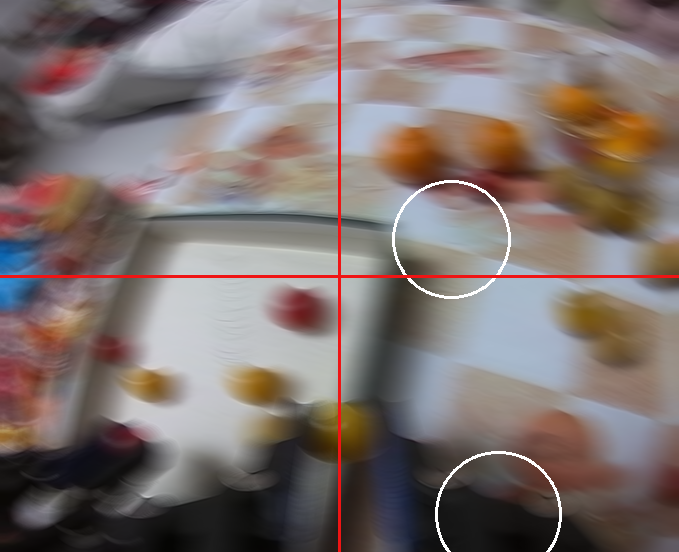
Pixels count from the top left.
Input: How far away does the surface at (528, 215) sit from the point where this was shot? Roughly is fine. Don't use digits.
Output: Twenty centimetres.
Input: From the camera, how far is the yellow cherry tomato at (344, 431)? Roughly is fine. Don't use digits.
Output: Ten centimetres.
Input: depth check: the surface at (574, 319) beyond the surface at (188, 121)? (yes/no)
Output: No.
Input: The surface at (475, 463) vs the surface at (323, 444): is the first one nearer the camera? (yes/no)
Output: No.
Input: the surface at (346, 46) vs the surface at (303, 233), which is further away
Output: The surface at (346, 46).
